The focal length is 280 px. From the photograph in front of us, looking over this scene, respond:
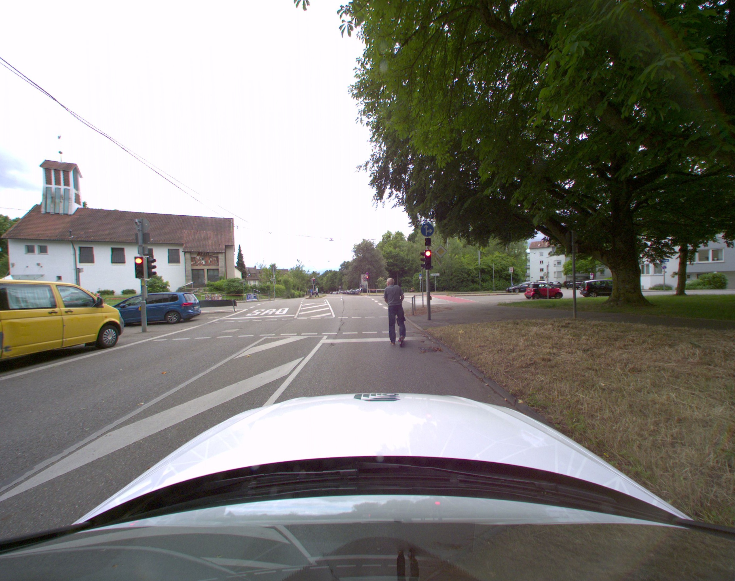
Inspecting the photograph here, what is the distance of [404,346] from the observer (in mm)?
7130

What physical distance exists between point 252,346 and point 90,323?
175 inches

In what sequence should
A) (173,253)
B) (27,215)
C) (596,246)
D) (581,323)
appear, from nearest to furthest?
(581,323) < (596,246) < (27,215) < (173,253)

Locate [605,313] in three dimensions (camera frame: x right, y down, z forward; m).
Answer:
(8.83, 0.93, 10.41)

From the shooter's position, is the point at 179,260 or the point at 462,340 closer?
the point at 462,340

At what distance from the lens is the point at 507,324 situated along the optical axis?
8070mm

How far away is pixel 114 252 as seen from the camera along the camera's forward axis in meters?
39.2

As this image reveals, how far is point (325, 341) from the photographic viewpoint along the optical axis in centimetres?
813

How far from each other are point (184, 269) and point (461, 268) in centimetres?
4290

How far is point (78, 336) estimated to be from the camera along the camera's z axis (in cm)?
713

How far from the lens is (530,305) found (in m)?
16.5

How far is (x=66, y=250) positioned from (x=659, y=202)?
58.6m

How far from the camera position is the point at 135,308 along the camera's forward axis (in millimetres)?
13531

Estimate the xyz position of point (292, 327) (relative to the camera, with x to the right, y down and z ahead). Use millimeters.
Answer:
(-3166, 1516, 10848)

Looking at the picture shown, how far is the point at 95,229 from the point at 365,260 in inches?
1579

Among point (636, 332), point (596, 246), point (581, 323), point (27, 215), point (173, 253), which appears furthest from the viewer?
point (173, 253)

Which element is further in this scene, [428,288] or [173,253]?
[173,253]

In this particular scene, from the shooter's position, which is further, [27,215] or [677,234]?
[27,215]

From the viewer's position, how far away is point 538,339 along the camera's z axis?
19.3 feet

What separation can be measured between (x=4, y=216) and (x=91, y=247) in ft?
135

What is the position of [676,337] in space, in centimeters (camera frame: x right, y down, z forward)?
(564, 88, 511)

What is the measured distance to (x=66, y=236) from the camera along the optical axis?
3658cm

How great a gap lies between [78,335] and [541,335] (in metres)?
11.4
